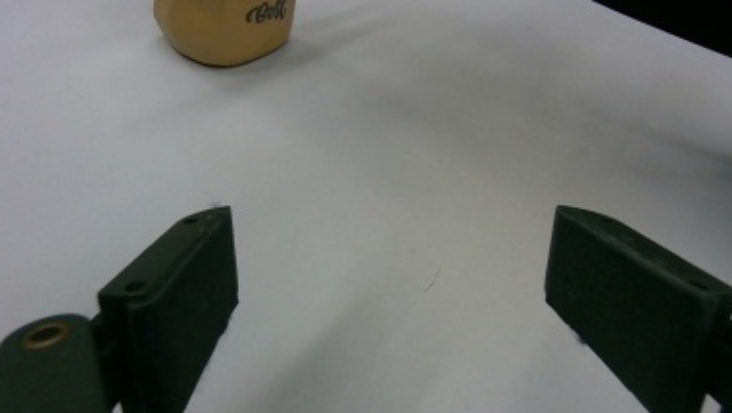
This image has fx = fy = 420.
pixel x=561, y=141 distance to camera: 0.271 m
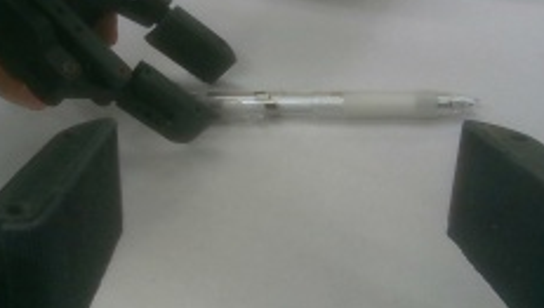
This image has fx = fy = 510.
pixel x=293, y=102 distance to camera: 0.234 m
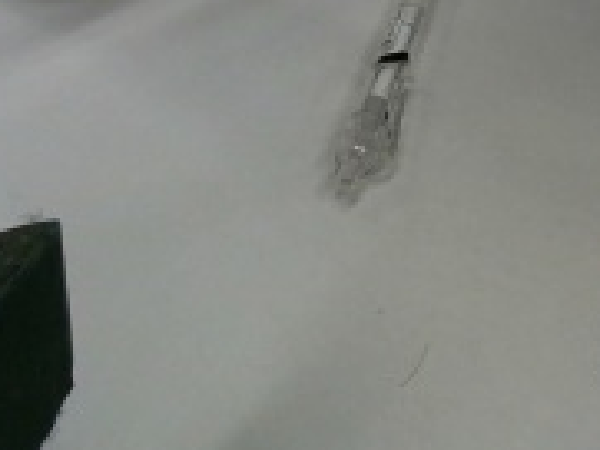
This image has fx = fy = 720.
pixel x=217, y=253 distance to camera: 0.183 m
